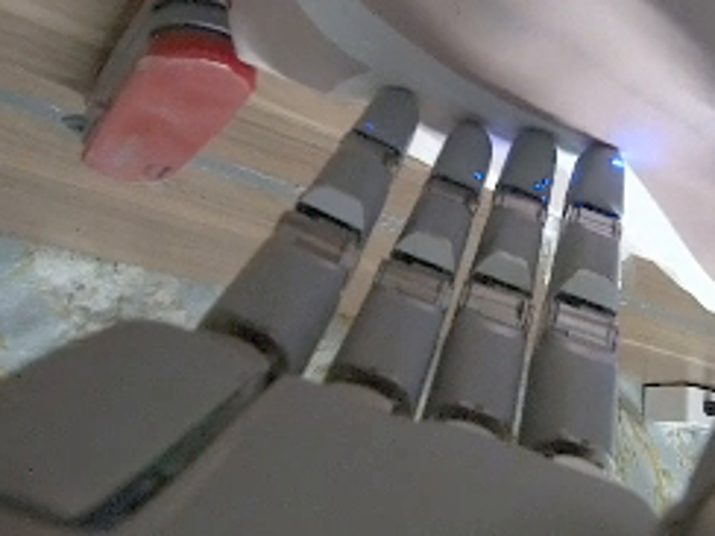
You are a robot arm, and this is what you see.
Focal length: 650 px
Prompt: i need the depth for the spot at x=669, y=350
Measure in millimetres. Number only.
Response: 596

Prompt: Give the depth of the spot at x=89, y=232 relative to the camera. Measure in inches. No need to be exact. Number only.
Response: 19

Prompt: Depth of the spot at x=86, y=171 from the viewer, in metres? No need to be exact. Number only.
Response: 0.38

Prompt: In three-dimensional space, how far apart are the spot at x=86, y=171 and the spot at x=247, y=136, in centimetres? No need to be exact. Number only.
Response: 12

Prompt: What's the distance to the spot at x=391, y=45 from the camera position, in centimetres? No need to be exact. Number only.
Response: 14

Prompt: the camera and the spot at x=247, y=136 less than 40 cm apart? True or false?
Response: true

